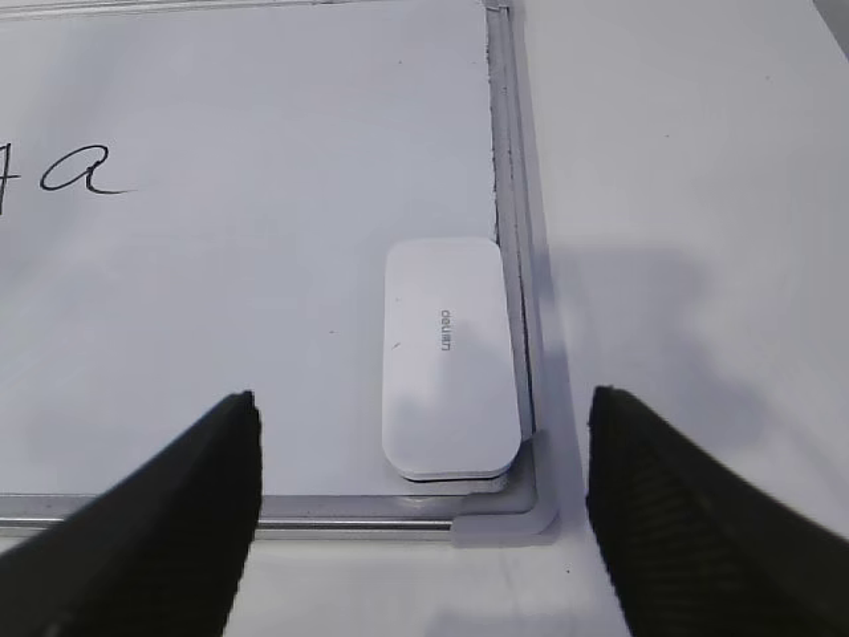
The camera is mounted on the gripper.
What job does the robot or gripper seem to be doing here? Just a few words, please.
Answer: Wiping a whiteboard
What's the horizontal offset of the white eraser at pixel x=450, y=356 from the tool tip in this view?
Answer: 1.7 centimetres right
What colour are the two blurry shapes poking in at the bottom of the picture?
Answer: The two blurry shapes are black.
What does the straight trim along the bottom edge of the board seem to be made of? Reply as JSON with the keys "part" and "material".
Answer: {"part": "bottom edge trim", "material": "metal"}
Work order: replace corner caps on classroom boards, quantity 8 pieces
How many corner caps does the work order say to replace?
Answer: The work order says to replace 8 pieces.
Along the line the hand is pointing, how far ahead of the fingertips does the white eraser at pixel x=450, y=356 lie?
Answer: Around 17.3 centimetres
